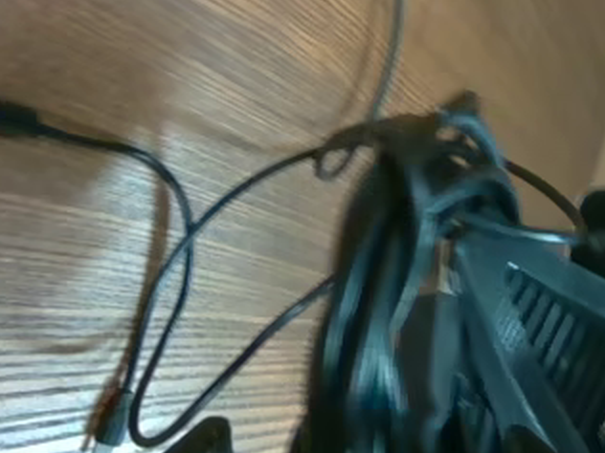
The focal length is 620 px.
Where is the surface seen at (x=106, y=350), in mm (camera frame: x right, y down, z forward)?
(-72, 46, 239)

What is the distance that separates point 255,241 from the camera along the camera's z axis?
28.7 centimetres

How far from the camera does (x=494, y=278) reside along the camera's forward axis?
5.12 inches

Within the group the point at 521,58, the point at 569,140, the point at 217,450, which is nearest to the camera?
the point at 217,450

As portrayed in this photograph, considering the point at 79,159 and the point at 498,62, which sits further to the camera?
the point at 498,62

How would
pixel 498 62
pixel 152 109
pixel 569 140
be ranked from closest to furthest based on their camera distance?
pixel 152 109, pixel 498 62, pixel 569 140

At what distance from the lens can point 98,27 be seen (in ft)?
0.678

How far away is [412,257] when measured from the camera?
10.9 cm

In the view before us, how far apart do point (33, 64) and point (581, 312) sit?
17.0 cm

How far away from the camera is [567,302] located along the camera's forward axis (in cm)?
14.0

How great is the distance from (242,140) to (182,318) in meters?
0.078

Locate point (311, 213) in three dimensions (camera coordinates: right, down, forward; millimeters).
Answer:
(5, -7, 313)

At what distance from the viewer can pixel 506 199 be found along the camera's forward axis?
13.4 cm

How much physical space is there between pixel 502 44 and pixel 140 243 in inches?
12.29

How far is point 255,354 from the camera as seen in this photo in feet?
1.007

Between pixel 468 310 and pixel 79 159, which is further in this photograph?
pixel 79 159

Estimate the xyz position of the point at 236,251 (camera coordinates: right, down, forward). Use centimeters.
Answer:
(-2.8, 1.1, 27.9)

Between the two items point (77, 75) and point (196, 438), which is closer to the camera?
point (196, 438)

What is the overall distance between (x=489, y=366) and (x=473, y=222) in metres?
0.030

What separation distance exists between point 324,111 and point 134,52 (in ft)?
0.352

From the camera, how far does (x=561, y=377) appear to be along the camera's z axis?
5.59 inches

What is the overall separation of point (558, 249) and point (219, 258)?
15.5 centimetres

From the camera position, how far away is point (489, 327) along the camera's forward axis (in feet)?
0.411
